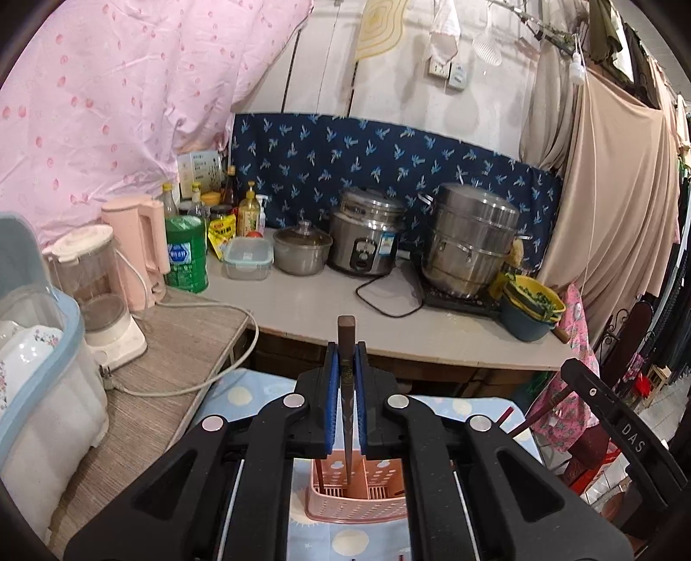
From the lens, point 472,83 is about 837 mm away.
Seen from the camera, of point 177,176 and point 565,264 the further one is point 565,264.
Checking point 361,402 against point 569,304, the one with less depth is point 361,402.
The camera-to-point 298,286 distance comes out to 759 mm.
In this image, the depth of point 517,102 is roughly 844 mm.
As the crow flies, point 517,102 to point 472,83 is 249 mm.
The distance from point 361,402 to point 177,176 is 995 mm.
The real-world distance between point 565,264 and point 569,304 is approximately 183 mm.
